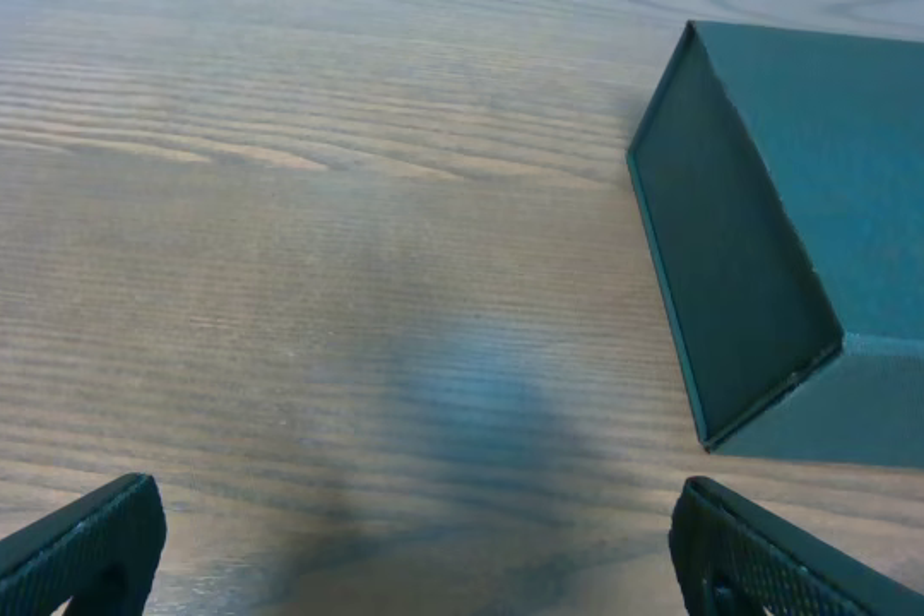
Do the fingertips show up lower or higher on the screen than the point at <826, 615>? higher
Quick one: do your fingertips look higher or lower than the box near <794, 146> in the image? lower
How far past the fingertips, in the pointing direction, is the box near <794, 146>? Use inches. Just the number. 5.5
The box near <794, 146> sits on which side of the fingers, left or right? right
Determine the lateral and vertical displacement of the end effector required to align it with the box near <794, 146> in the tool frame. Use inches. 5.6 to the right, 1.4 up
